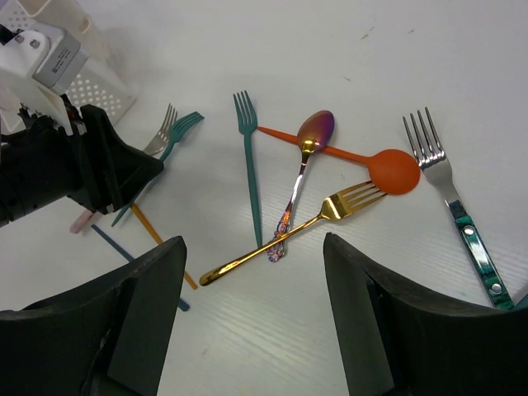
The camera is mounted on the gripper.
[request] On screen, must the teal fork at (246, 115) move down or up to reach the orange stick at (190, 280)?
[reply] down
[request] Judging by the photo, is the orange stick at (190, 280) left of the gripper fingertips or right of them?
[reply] left
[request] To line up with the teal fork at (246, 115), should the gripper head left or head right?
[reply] left
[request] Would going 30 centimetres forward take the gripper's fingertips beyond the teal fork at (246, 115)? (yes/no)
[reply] yes
